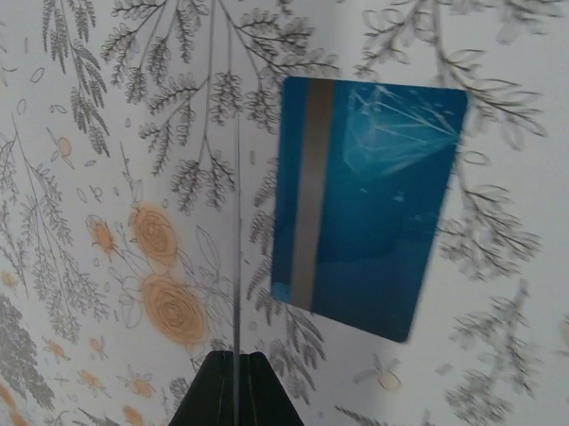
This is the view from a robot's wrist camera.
Which is nearer in depth, the thin card at <236, 189> or the blue plastic card at <362, 207>? -> The blue plastic card.
What does the blue plastic card at <362, 207> measure across? A rough figure will do. Don't use digits. -> Five centimetres.
